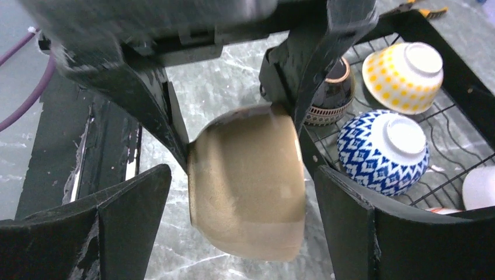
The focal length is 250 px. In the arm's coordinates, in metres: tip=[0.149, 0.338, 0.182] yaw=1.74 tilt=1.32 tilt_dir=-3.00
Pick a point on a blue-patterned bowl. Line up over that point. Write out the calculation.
Blue-patterned bowl: at (382, 146)
Where the gripper would land: (242, 170)
Error right in the image ≈ 0.169 m
Error up in the image ≈ 0.071 m
Image right, in the arm's axes = (cos(yaw), sin(yaw)) = (cos(1.74), sin(1.74)) = (-0.168, 0.986)
Image up, in the arm's axes = (-sin(yaw), cos(yaw)) = (-0.986, -0.168)
Move = error right · image right + error up · image up = 0.169 · (-0.168, 0.986) + 0.071 · (-0.986, -0.168) = (-0.098, 0.155) m
Target = tip + move = (0.149, 0.338) + (-0.098, 0.155) = (0.051, 0.493) m
Distance to move = √((-0.098)² + 0.155²) = 0.183 m
Lined up before moving (within 0.02 m)? 0.183 ≥ 0.02, so no
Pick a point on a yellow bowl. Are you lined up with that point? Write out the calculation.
Yellow bowl: at (403, 71)
Where the gripper would land: (242, 170)
Error right in the image ≈ 0.229 m
Error up in the image ≈ 0.190 m
Image right, in the arm's axes = (cos(yaw), sin(yaw)) = (cos(1.74), sin(1.74)) = (-0.168, 0.986)
Image up, in the arm's axes = (-sin(yaw), cos(yaw)) = (-0.986, -0.168)
Move = error right · image right + error up · image up = 0.229 · (-0.168, 0.986) + 0.190 · (-0.986, -0.168) = (-0.226, 0.194) m
Target = tip + move = (0.149, 0.338) + (-0.226, 0.194) = (-0.077, 0.532) m
Distance to move = √((-0.226)² + 0.194²) = 0.298 m
Lined up (within 0.02 m)? 0.298 ≥ 0.02, so no
